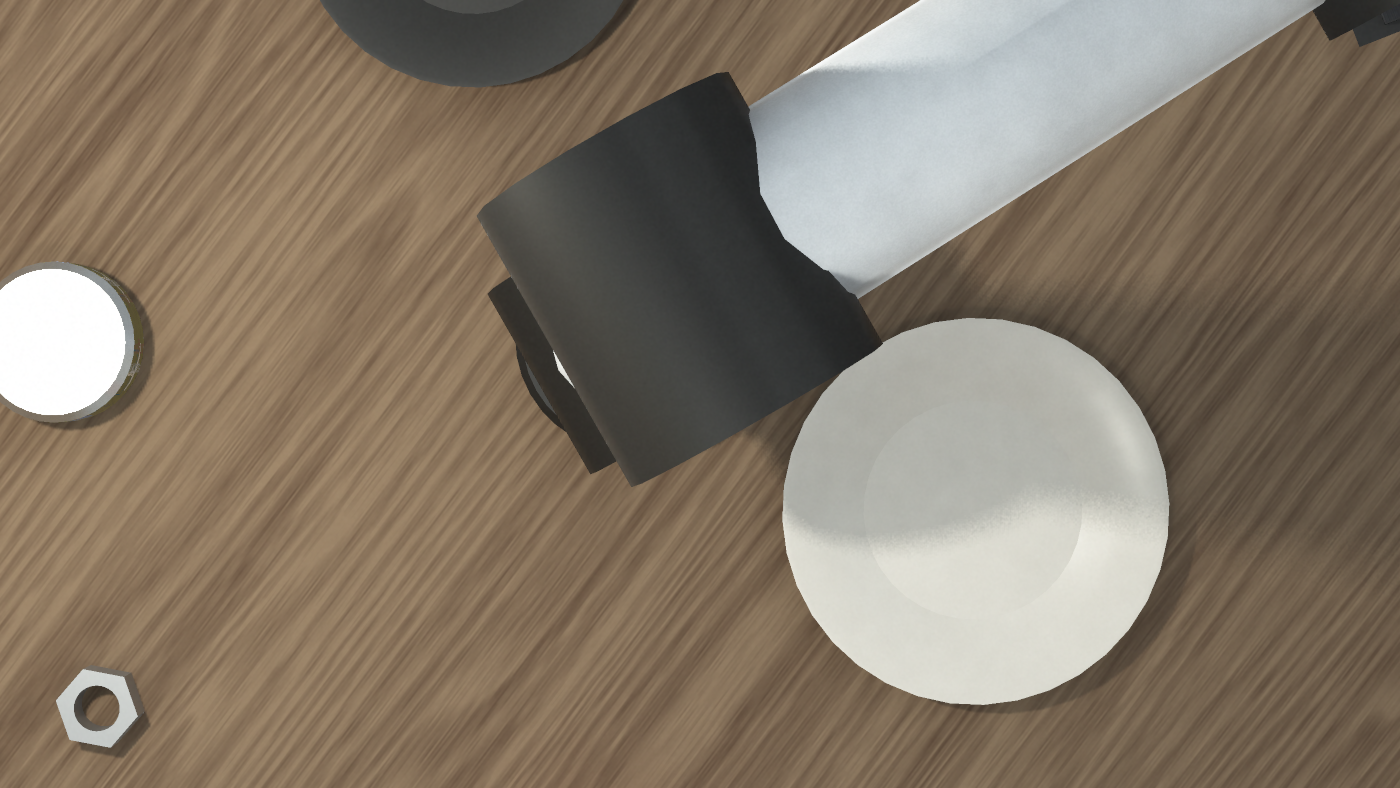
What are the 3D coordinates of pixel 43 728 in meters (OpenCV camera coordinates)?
(-0.354, 0.181, 1.521)

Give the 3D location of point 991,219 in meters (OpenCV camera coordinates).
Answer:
(0.157, -0.094, 1.520)

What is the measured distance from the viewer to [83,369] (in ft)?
4.865

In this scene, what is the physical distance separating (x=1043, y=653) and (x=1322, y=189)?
0.959 ft

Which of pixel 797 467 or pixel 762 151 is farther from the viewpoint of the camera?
pixel 797 467

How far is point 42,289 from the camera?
4.863 ft

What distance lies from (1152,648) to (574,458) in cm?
32.9

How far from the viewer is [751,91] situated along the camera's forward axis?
1.518 m

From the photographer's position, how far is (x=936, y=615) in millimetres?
1518

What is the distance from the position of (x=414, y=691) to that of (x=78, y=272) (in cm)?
28.6

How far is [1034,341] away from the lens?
1.503 meters

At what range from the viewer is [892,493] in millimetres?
1518

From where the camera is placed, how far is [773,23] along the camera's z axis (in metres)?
1.517

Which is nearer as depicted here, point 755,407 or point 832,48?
point 755,407

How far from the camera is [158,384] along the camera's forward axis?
4.981 ft

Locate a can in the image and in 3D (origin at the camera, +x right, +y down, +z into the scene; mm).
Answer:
[66, 342], at (-333, -27, 1483)

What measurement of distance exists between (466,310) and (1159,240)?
37.6 centimetres
